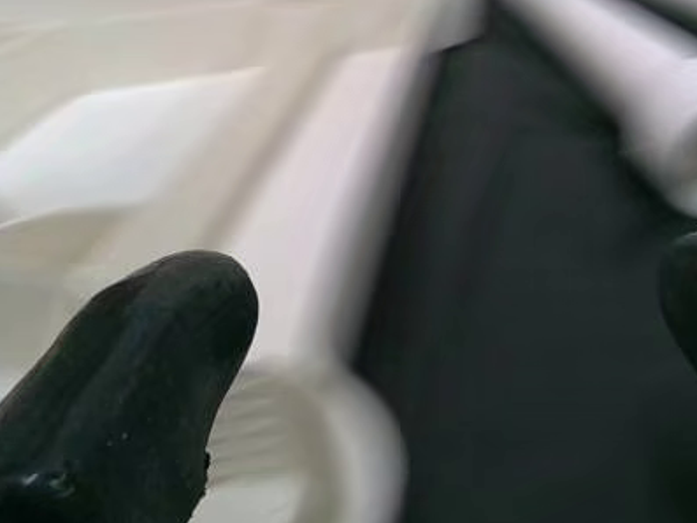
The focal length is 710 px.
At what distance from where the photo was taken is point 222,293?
0.092 meters

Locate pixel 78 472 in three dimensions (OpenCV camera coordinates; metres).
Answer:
(-0.022, 0.017, 0.062)

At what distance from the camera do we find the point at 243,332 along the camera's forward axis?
10.1 centimetres

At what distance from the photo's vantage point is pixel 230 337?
0.095 m

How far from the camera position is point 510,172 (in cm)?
26.0

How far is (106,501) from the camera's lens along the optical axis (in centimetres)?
6.5

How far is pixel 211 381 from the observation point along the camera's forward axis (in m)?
0.088

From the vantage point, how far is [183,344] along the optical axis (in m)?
0.079

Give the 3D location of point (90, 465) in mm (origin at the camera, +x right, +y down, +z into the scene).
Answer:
(-22, 17, 63)

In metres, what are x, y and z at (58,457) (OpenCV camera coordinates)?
(-0.024, 0.016, 0.062)

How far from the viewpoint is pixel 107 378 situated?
0.224 feet

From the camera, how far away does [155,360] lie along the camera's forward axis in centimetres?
7.3
